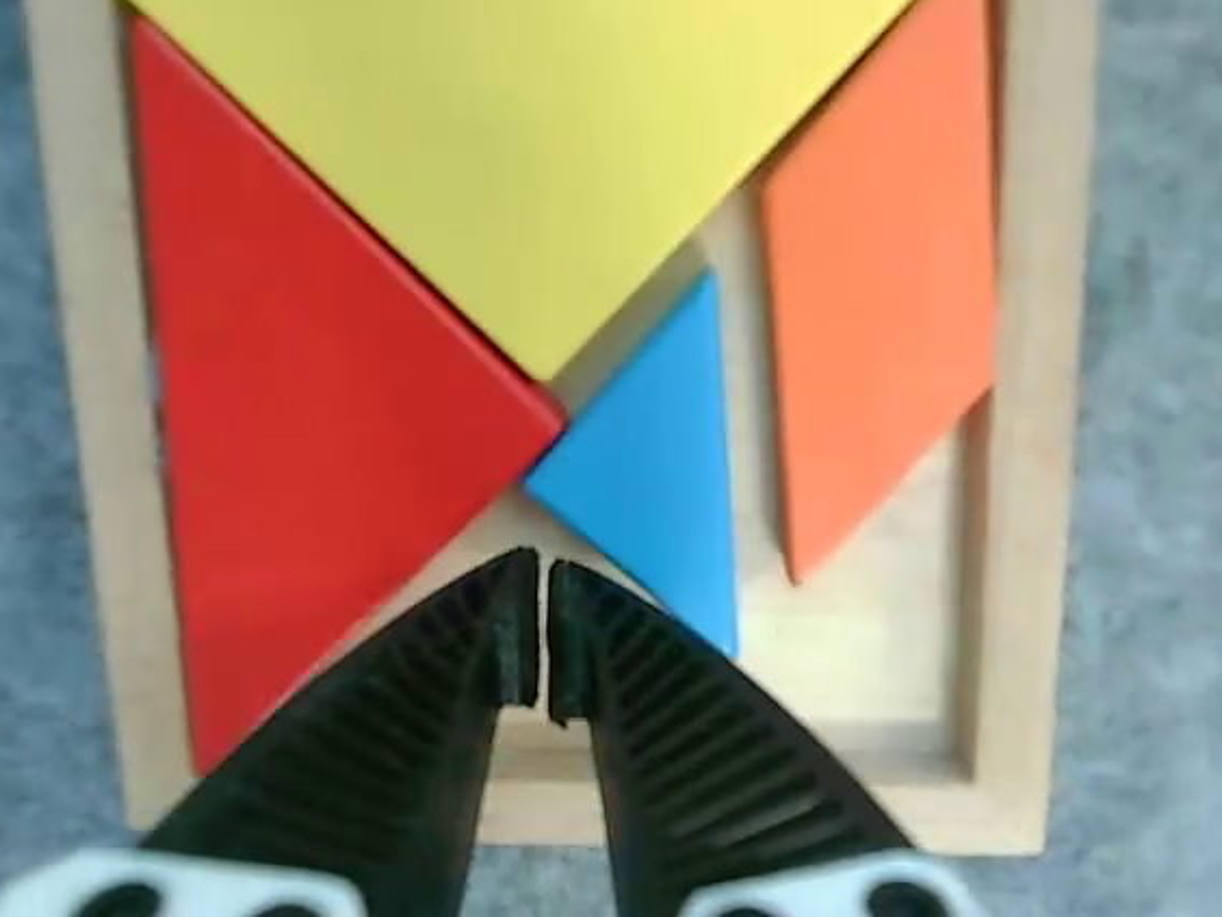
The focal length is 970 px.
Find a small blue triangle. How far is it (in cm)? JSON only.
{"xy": [655, 475], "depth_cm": 11.7}
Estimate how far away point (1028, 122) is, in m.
0.109
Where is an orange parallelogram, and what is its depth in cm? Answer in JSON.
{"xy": [880, 267], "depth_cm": 11.1}
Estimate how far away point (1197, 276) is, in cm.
11.7
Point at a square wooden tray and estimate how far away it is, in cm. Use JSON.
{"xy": [1034, 421], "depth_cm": 11.5}
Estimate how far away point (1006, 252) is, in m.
0.111
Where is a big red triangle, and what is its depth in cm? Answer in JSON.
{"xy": [306, 462], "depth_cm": 11.9}
